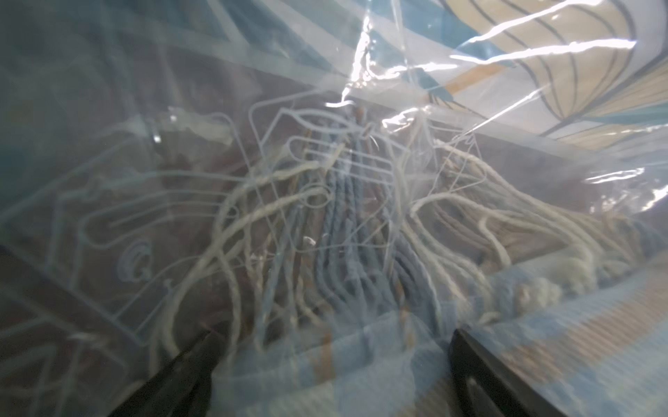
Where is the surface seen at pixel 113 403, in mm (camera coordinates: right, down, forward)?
(-87, 72, 92)

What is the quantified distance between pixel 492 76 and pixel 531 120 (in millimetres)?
88

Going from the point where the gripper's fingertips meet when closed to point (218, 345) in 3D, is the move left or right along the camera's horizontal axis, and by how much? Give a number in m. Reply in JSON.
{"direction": "left", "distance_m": 0.048}

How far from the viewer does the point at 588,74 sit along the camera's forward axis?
169 millimetres

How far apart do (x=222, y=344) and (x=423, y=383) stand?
84 mm

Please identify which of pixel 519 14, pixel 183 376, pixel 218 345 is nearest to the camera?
pixel 183 376

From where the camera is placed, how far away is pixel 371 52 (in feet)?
0.486

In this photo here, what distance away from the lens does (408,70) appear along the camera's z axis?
0.163 m

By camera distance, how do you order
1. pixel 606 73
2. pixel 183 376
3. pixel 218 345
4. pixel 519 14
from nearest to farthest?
1. pixel 183 376
2. pixel 218 345
3. pixel 519 14
4. pixel 606 73

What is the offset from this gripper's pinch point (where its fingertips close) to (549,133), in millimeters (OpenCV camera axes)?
(210, -118, 132)

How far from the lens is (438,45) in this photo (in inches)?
5.80

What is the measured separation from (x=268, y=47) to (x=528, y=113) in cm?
22.8

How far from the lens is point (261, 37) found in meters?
0.134

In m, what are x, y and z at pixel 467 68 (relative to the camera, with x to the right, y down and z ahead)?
(0.094, -0.092, 0.165)

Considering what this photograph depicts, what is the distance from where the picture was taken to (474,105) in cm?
19.8

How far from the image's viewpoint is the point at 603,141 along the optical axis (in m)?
0.253

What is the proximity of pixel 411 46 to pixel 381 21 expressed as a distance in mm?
27

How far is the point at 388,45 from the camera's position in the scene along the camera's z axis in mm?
145

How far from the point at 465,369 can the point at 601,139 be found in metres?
0.318

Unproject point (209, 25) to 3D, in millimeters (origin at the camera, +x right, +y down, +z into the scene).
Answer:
(-67, -93, 127)

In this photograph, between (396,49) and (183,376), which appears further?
(396,49)

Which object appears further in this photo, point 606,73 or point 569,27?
point 606,73

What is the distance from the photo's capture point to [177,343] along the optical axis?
10.1cm

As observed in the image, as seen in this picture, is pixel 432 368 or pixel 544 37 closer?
pixel 432 368

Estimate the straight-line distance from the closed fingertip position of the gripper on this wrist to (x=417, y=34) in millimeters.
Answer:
162

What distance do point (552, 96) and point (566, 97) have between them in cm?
1.3

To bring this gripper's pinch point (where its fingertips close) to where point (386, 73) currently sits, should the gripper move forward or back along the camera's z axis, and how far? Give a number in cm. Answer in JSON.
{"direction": "forward", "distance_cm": 6.7}
